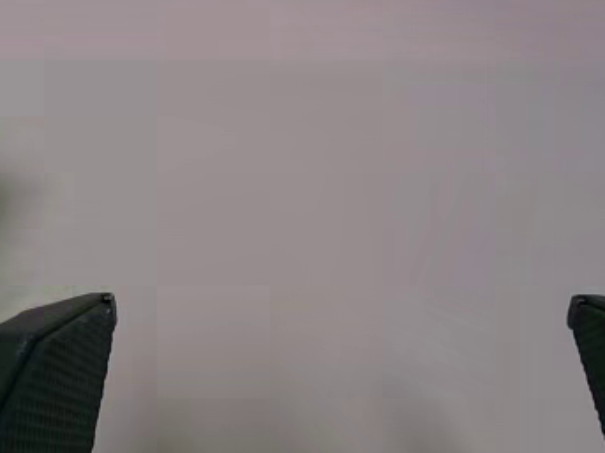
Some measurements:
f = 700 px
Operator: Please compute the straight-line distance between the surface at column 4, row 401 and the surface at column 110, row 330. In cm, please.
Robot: around 3.4 cm
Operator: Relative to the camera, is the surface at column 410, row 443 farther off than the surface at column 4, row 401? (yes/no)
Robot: yes
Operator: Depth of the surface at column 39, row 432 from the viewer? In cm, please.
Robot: around 7.3 cm
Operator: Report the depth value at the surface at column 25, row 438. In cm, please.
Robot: around 6.9 cm
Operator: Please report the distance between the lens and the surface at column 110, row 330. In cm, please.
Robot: around 9.9 cm
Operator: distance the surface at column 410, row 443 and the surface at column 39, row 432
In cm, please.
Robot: around 14.1 cm
